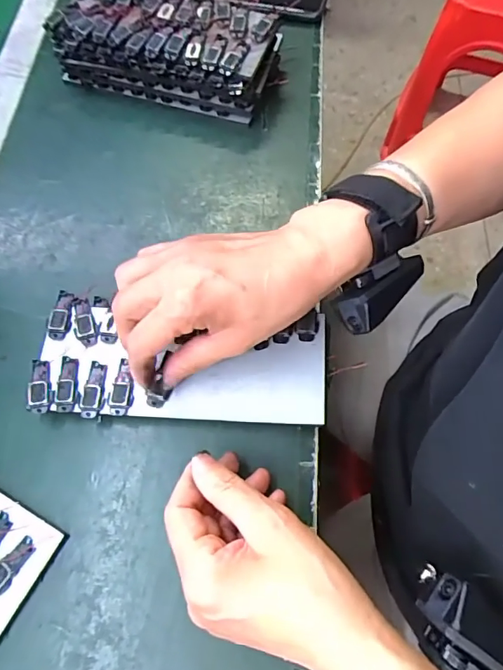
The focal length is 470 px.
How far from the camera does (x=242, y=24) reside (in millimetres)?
417

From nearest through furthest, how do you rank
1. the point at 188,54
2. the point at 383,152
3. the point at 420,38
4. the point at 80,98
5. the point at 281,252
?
1. the point at 281,252
2. the point at 188,54
3. the point at 80,98
4. the point at 383,152
5. the point at 420,38

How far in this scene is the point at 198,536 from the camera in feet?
0.802

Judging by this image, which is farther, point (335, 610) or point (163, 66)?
point (163, 66)

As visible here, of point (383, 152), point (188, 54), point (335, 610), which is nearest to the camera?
point (335, 610)

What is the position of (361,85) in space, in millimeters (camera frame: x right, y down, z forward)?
(327, -740, 1406)

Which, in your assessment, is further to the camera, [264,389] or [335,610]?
[264,389]

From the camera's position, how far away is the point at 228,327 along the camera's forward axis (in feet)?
0.922

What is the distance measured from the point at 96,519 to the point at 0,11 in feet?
2.143

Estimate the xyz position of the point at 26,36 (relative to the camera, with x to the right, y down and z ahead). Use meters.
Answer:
(-0.245, -0.325, 0.515)

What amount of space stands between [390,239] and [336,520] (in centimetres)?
33.3

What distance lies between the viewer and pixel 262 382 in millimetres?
327

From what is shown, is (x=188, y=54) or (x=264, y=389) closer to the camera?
(x=264, y=389)

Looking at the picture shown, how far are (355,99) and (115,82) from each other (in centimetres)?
112.4

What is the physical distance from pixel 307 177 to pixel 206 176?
89mm

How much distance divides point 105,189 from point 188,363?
0.213 m

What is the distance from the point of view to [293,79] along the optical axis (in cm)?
46.5

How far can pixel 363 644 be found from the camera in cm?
21.7

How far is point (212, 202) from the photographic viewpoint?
40.8cm

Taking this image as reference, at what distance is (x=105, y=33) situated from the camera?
1.400 feet

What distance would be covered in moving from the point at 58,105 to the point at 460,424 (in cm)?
46.5

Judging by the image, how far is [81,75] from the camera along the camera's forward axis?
46.2 cm

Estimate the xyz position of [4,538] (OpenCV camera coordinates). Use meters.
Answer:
(-0.155, 0.128, 0.299)
